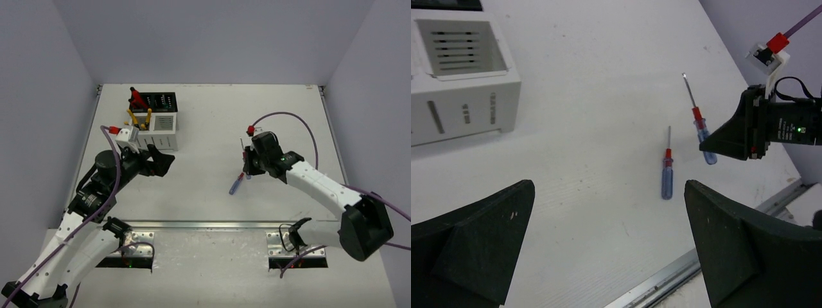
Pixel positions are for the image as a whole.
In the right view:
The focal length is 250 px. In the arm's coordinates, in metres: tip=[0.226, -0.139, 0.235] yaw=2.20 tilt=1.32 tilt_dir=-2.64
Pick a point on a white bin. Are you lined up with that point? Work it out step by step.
White bin: at (475, 112)
Going straight down, the gripper lands at: (540, 231)
Error right in the picture: about -0.104 m
Error up in the picture: about 0.128 m
Picture right, in the arm's axes = (cos(yaw), sin(yaw)) = (cos(2.20), sin(2.20)) = (-0.589, 0.808)
Picture up, in the arm's axes = (-sin(yaw), cos(yaw)) = (-0.808, -0.589)
Move = error right * picture right + error up * picture up = -0.104 * (-0.589, 0.808) + 0.128 * (-0.808, -0.589) = (-0.042, -0.159) m
New position = tip + move = (0.226, -0.139) + (-0.042, -0.159) = (0.184, -0.298) m
Length of the move = sqrt((-0.042)^2 + (-0.159)^2) = 0.164 m
Lined up (within 0.02 m)? 0.164 >= 0.02, so no
